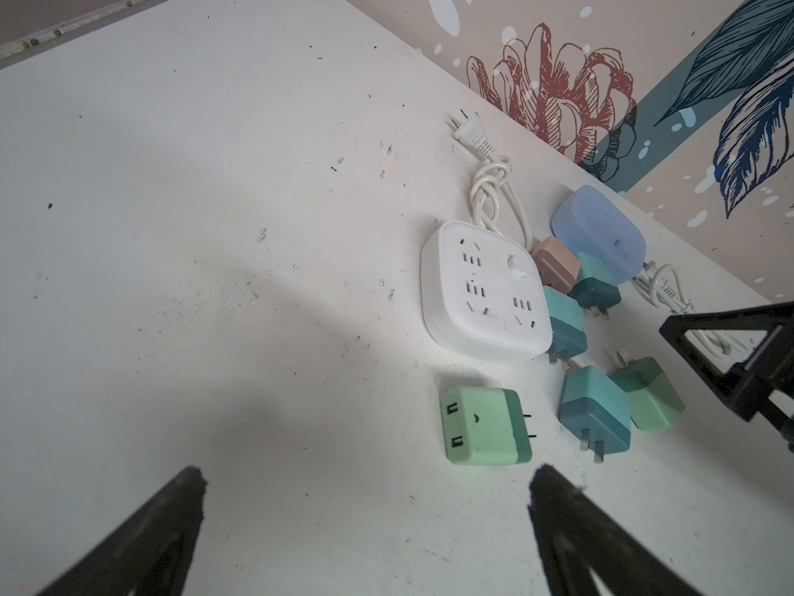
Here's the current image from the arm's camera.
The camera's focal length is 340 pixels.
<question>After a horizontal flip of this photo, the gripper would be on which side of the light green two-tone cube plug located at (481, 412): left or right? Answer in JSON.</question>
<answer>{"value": "right"}</answer>
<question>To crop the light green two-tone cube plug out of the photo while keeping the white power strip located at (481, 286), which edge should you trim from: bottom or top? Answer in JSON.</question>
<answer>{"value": "bottom"}</answer>
